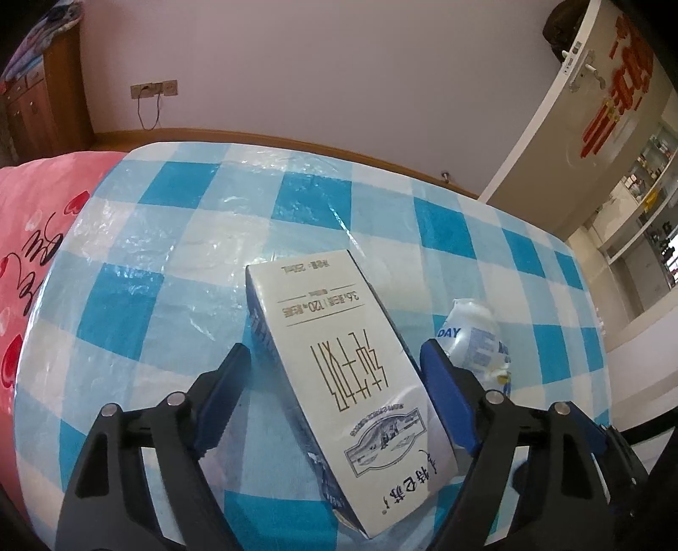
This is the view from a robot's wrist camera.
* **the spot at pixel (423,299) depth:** 17.0 centimeters
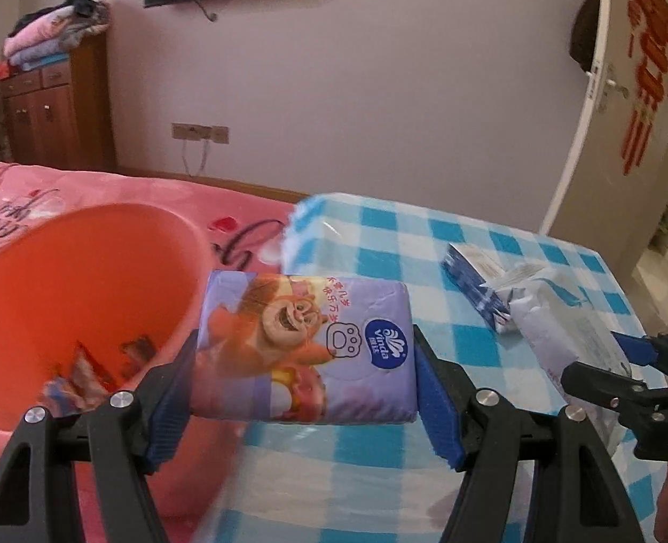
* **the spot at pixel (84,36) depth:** 95.6 centimeters
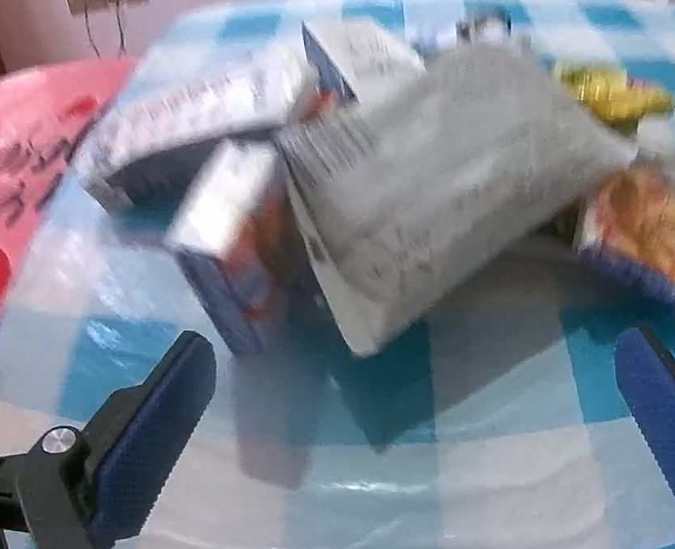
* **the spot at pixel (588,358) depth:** 18.4 centimeters
